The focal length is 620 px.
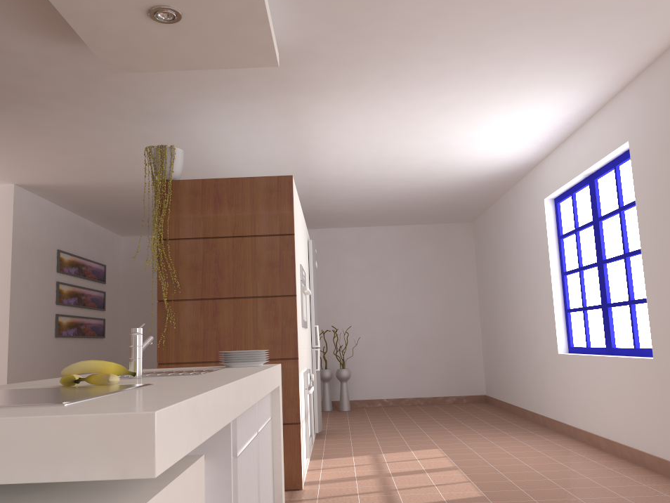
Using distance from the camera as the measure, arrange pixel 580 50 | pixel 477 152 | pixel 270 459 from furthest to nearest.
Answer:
pixel 477 152, pixel 580 50, pixel 270 459

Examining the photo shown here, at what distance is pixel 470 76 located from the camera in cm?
388

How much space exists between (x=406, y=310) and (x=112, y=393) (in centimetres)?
749

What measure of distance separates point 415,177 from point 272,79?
2.74 meters

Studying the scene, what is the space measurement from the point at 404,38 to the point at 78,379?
242 centimetres

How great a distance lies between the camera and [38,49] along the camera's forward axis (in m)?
3.31

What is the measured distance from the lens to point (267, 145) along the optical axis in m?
5.05

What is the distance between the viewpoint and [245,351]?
2.83m

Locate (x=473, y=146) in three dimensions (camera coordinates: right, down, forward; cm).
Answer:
(118, -90, 532)

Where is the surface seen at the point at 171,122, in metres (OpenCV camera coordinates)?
(-1.17, -0.92, 4.46)

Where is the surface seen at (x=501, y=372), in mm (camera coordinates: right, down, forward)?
(2042, 1489, 7673)

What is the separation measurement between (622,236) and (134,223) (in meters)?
5.81

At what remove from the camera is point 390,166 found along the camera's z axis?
19.1 feet

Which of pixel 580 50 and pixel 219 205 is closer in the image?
pixel 580 50

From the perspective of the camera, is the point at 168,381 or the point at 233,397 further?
the point at 168,381

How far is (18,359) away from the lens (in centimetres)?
585

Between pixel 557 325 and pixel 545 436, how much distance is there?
3.24 ft

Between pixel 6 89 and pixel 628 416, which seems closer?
pixel 6 89

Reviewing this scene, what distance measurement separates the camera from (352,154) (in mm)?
5397

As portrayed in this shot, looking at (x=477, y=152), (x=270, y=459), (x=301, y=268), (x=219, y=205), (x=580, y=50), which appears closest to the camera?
(x=270, y=459)

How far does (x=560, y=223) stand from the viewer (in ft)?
18.9

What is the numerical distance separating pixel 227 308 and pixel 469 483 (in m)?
1.86

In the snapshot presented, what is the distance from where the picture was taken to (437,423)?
656 cm
